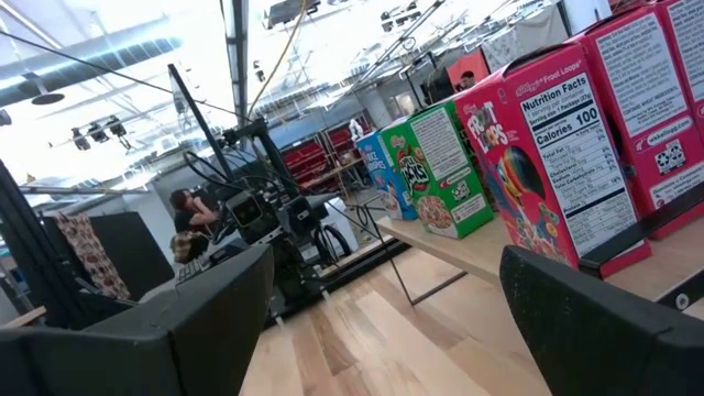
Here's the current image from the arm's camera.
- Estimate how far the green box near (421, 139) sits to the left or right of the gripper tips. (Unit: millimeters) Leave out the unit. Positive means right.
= +46
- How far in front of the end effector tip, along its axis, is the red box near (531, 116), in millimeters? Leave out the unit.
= 84
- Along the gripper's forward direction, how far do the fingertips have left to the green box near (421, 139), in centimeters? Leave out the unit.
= 21.7
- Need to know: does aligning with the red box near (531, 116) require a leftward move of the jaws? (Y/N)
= N.
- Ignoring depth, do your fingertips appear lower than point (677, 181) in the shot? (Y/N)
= Y.
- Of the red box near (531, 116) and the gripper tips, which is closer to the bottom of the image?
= The gripper tips.
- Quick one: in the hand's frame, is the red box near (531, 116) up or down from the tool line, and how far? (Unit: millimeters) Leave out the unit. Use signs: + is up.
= +33
